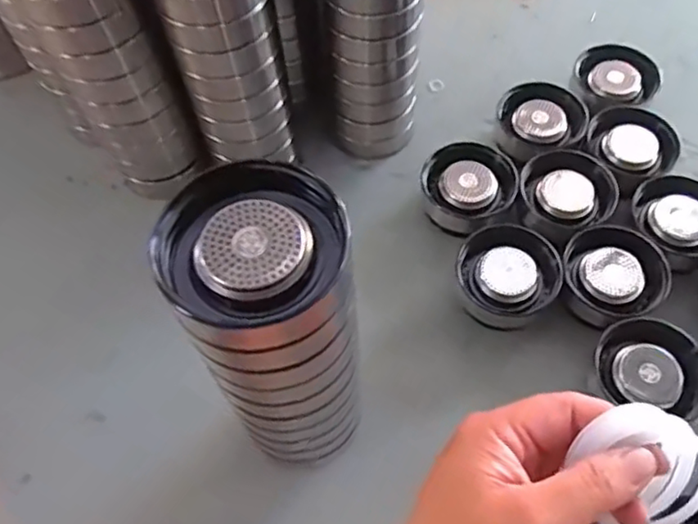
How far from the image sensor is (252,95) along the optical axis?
414 millimetres

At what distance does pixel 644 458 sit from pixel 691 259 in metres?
0.22

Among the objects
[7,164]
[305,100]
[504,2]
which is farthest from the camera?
[7,164]

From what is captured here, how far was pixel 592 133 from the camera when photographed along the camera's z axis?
47.0 cm

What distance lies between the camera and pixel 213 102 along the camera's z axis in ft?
1.39

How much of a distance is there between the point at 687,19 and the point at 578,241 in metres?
0.30

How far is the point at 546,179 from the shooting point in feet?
1.47

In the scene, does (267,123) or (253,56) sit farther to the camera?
(267,123)

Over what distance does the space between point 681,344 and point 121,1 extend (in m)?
0.38

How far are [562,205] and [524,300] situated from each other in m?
0.08

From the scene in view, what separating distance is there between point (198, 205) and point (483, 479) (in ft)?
0.52

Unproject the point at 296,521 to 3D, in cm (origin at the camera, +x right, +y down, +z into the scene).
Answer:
(-3.0, 15.1, 37.1)

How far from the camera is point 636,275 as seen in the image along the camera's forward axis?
0.41 m

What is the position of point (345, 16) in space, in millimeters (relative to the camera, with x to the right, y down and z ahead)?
(-2, -155, 399)

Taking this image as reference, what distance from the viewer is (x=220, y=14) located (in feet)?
1.18

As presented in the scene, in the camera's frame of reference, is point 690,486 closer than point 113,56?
Yes

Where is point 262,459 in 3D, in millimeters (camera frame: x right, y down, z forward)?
(-51, 117, 378)

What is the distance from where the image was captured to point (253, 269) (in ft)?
0.72

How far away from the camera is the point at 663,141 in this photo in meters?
0.46

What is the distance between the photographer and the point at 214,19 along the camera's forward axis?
36.4cm

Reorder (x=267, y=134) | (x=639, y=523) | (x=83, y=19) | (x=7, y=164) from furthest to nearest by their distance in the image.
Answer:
(x=7, y=164)
(x=267, y=134)
(x=83, y=19)
(x=639, y=523)

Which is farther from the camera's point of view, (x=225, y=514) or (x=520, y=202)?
(x=520, y=202)

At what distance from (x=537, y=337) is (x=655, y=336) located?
7.2 centimetres
